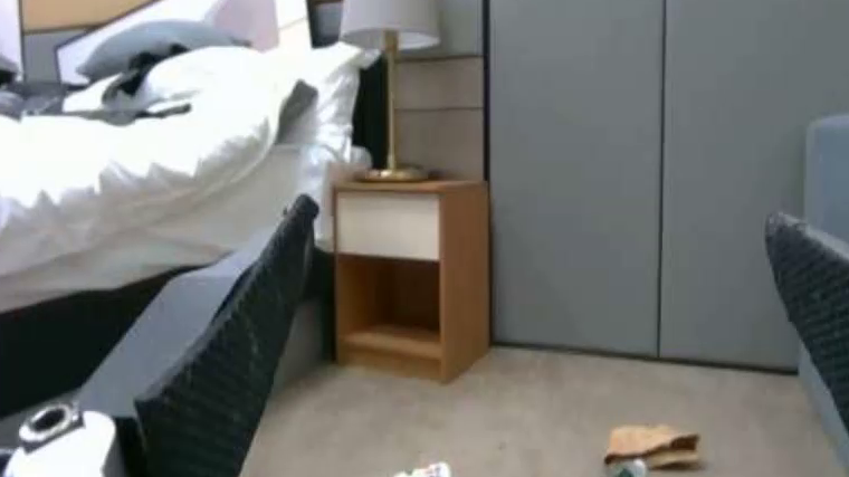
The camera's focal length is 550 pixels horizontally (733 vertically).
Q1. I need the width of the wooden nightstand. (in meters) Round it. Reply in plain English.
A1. My estimate is 0.5 m.

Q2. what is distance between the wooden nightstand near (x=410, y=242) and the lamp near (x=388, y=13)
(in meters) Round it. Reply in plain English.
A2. About 0.5 m.

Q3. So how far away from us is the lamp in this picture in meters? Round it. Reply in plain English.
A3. The lamp sits about 1.5 m away.

